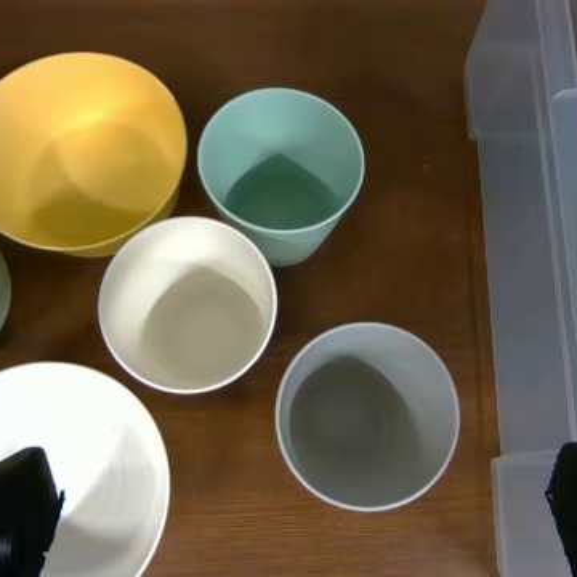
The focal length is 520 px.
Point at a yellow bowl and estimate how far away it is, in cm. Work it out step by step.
Location: (76, 153)
Edge pixels: (53, 250), (92, 54)
Apparent size = √((92 - 53)² + (250 - 54)²) = 200 px
Real size ≈ 11.5 cm
Distance from the camera = focal length · real size / apparent size = 520 · 11.5 / 200 = 29.9 cm
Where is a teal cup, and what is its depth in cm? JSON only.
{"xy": [279, 173], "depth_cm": 31.7}
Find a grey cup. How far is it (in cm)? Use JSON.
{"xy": [367, 415], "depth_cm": 29.3}
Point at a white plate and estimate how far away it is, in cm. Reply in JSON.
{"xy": [92, 420], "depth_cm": 27.8}
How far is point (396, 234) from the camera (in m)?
0.329
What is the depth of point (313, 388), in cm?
29.6
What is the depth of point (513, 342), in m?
0.295
